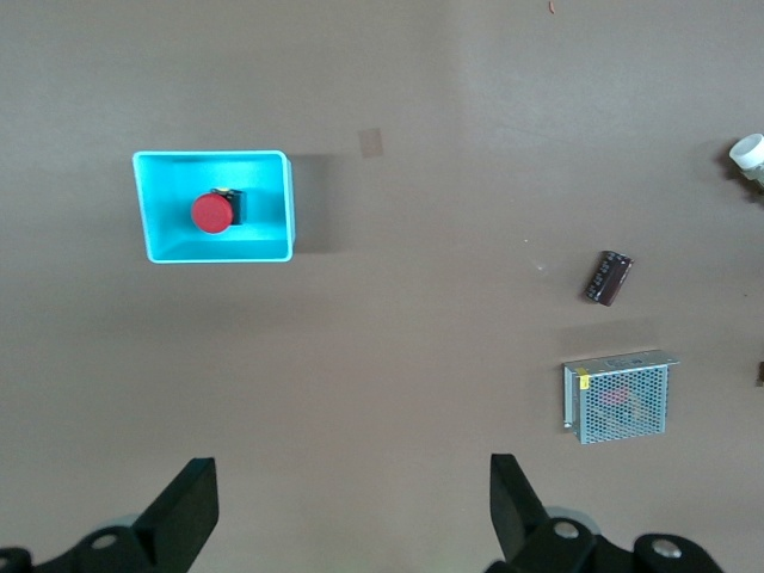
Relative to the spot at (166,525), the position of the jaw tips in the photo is higher.
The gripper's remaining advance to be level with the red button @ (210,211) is 0.29 metres.
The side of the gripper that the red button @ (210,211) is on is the left.
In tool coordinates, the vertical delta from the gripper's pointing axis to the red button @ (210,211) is 0.11 metres up.
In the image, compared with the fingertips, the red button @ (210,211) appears higher.
